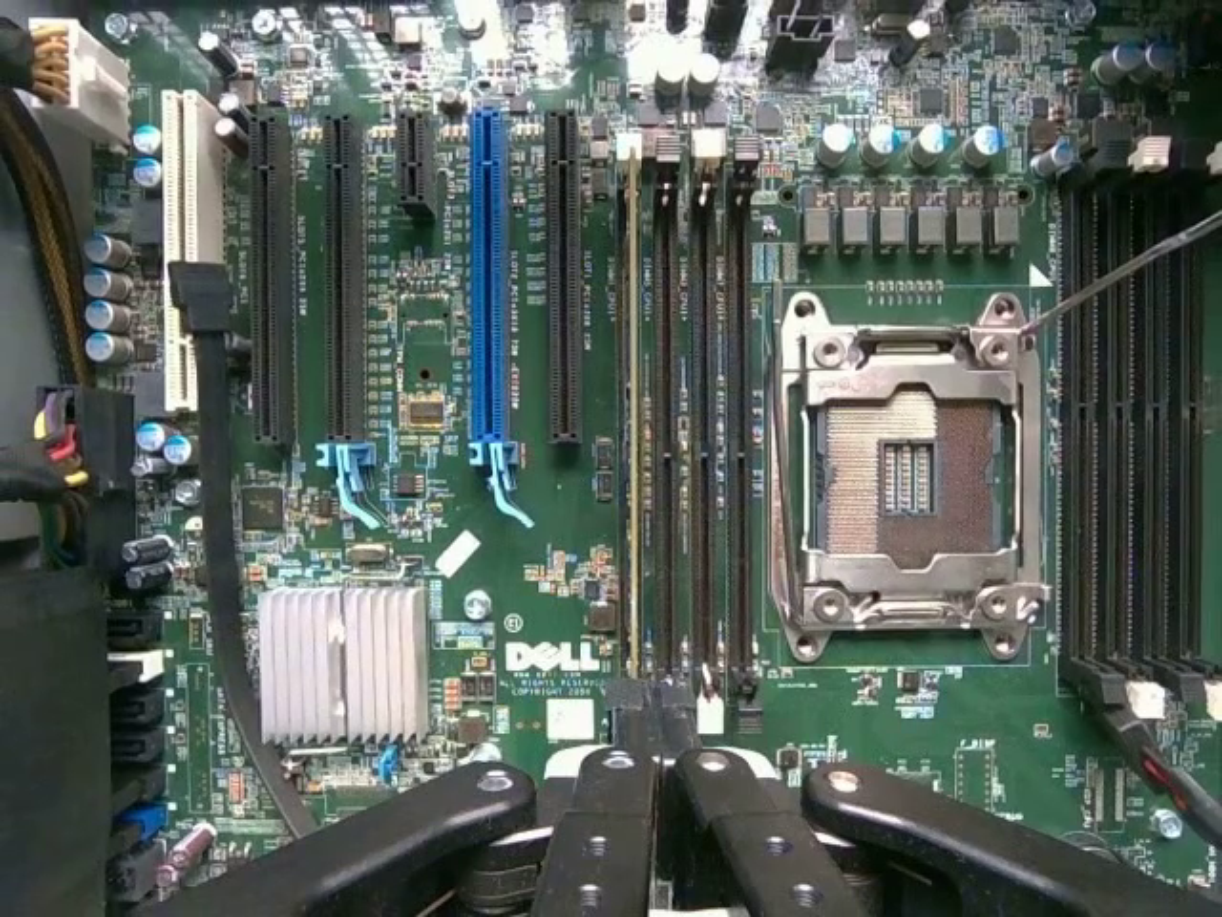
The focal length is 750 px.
To fit around the heatsink, the fingers should spread 5 centimetres.
The Euclidean distance from the heatsink near (346, 661) to the ram near (634, 402) measures 11 centimetres.
The camera is separated from the heatsink by 20 centimetres.
From the viewpoint of this photo, the ram is 20 centimetres away.
From where the picture was taken, the empty CPU socket is about 21 centimetres away.
